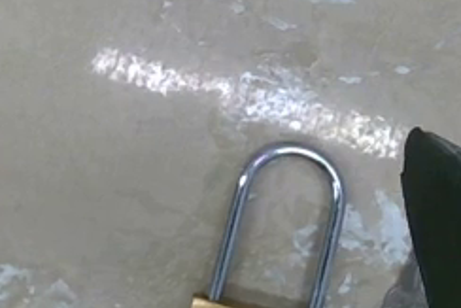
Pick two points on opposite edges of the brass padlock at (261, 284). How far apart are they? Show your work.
Physical size: about 4.7 cm
Opposite edges: (214, 273), (324, 299)
Size in pixels = sqrt((324 - 214)^2 + (299 - 273)^2) = 113 px
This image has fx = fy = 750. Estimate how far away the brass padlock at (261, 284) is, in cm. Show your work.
Depth = focal length * physical size / size in pixels = 750 * 4.7 / 113 = 31.2 cm
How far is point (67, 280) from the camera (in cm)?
30.7
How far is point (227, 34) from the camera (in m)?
0.316
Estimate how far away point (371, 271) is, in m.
0.309
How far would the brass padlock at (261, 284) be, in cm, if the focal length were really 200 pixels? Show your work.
Depth = focal length * physical size / size in pixels = 200 * 4.7 / 113 = 8.3 cm
